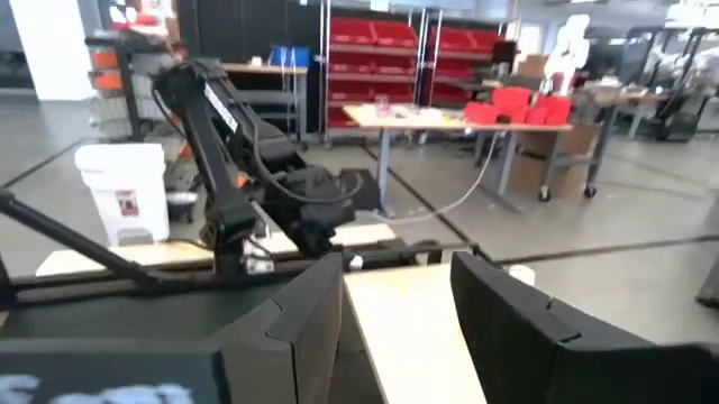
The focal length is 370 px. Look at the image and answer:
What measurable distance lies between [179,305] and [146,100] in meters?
2.149

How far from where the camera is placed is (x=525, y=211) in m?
3.204

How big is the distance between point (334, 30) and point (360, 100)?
0.858m

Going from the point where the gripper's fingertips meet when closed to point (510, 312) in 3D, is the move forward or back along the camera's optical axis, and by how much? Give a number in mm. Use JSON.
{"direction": "back", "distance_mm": 38}

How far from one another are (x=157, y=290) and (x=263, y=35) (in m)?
4.236

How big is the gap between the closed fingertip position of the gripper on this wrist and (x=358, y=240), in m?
0.755

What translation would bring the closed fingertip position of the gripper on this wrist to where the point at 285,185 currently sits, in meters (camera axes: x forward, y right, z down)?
(0.390, -0.114, -0.044)

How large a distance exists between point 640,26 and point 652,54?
0.406 meters

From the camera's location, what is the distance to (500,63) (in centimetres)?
457.3

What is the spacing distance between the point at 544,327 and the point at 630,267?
3.007 m

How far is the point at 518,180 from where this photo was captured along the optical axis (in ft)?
12.106

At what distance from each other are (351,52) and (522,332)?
468.8cm

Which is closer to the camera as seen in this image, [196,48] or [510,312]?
[510,312]

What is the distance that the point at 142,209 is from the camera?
2213 mm

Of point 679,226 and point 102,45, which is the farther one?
point 679,226

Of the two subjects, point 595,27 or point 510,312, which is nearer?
point 510,312

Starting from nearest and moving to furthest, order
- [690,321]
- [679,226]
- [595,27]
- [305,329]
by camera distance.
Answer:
[305,329] < [690,321] < [679,226] < [595,27]

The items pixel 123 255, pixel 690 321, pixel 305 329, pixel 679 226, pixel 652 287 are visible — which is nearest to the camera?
pixel 305 329

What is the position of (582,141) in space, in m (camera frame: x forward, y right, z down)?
(3.359, 2.065, -0.581)

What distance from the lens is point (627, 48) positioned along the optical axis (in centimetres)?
488.8

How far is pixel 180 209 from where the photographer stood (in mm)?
2610

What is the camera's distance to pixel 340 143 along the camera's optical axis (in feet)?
16.096

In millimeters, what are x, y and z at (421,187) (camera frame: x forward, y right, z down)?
(3562, 596, -159)

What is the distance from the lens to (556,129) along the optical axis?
286.5 cm

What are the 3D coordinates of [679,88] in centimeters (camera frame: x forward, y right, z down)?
(489.0, 432.8, -158.2)

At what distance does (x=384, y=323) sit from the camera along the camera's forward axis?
41.3cm

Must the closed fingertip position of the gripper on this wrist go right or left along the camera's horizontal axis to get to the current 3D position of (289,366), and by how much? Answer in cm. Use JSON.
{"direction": "left", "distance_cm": 2.2}
